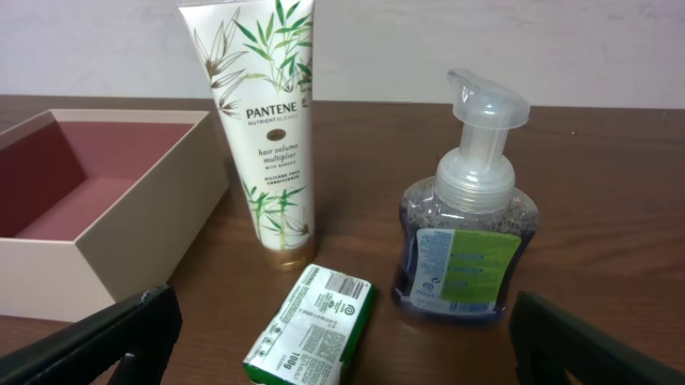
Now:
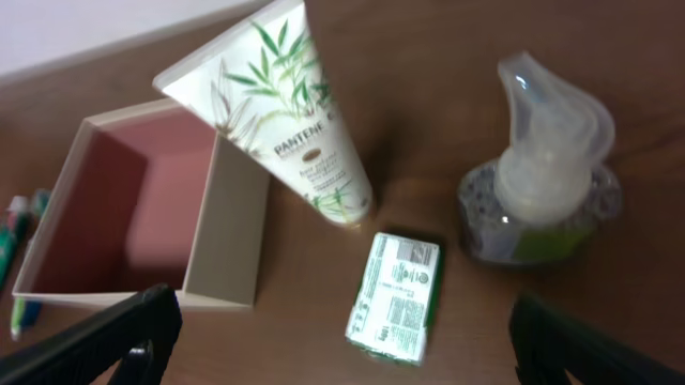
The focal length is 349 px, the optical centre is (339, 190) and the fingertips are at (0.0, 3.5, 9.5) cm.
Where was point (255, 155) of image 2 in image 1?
[225, 111]
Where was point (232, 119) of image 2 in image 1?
[223, 62]
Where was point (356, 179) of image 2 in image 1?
[306, 193]
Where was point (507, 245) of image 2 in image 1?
[440, 254]
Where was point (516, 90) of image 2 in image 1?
[459, 89]
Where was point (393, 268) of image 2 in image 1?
[318, 297]
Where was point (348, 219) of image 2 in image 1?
[284, 245]
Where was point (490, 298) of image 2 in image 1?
[416, 353]
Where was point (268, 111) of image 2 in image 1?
[255, 71]
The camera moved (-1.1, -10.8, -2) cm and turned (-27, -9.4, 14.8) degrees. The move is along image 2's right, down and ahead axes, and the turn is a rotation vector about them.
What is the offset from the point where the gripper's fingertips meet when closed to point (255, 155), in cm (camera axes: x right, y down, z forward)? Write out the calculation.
Same point in image 1: (225, 111)
Lens distortion: small
Corrected for the turn = (225, 111) rotated by (27, 9.4, -14.8) degrees = (225, -53)
Disparity in y = -53 - 155 = -208 px
Pixels from centre = -53 - 190 = -243 px
Depth = (focal length · move down - pixels from centre · move ahead) / disparity = (349 · (-10.8) - (-243) · (-2)) / (-208) = (-3769.2 - 486) / (-208) = -4255.2 / (-208) = 20.5 cm
Right of the camera = (x - centre x) · depth / focal length = (255 - 339) · 20.5 / 349 = -4.9 cm
Down from the camera = (y - centre y) · depth / focal length = (155 - 190) · 20.5 / 349 = -2.1 cm
Offset = (right, down, depth) - fingertips = (-4.9, -2.1, 20.5) - (0.0, 3.5, 9.5) = (-4.9, -5.6, 11.0) cm
Would closing now pinch that exact spot? no
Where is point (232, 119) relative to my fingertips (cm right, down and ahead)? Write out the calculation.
Same point in image 1: (223, 62)
Lens distortion: small
Corrected for the turn = (223, 62) rotated by (27, 9.4, -14.8) degrees = (196, -124)
Disparity in y = -124 - 119 = -243 px
Pixels from centre = -124 - 190 = -314 px
Depth = (focal length · move down - pixels from centre · move ahead) / disparity = (349 · (-10.8) - (-314) · (-2)) / (-243) = (-3769.2 - 628) / (-243) = -4397.2 / (-243) = 18.1 cm
Right of the camera = (x - centre x) · depth / focal length = (232 - 339) · 18.1 / 349 = -5.5 cm
Down from the camera = (y - centre y) · depth / focal length = (119 - 190) · 18.1 / 349 = -3.7 cm
Offset = (right, down, depth) - fingertips = (-5.5, -3.7, 18.1) - (0.0, 3.5, 9.5) = (-5.5, -7.2, 8.6) cm
Would closing now pinch that exact spot? no
